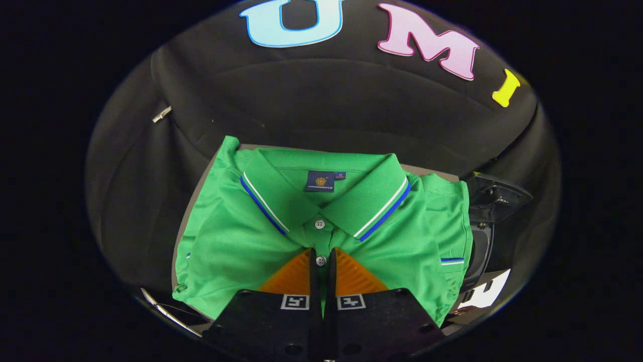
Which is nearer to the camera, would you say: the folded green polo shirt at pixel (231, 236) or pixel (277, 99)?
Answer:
The folded green polo shirt at pixel (231, 236) is closest.
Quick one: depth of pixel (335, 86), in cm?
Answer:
Estimated at 46.7 cm.
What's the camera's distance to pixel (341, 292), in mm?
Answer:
76 mm.
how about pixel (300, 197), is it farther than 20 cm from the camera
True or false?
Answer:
False
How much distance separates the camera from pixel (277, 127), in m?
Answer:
Close to 0.694 m.
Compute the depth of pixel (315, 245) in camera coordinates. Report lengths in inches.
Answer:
The depth is 5.6 in.
